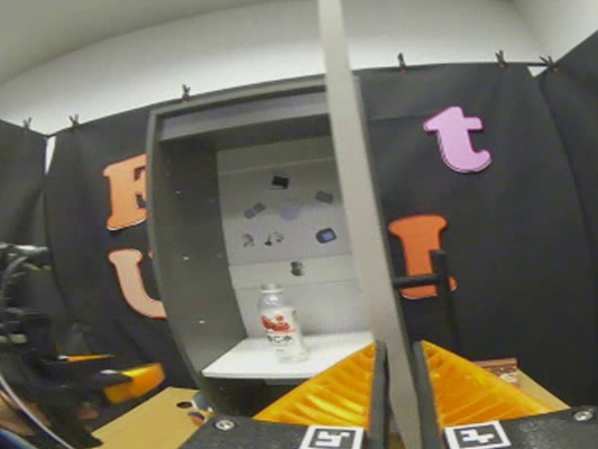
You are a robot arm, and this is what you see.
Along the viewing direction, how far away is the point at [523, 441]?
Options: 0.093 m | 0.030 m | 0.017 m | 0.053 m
0.053 m
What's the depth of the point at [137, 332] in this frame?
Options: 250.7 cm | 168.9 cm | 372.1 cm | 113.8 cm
113.8 cm
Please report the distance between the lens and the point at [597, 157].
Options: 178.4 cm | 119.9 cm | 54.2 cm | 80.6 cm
80.6 cm
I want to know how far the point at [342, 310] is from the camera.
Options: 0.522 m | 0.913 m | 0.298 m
0.913 m
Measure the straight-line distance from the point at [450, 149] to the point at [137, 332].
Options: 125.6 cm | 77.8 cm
125.6 cm
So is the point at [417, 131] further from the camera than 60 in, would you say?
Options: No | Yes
No
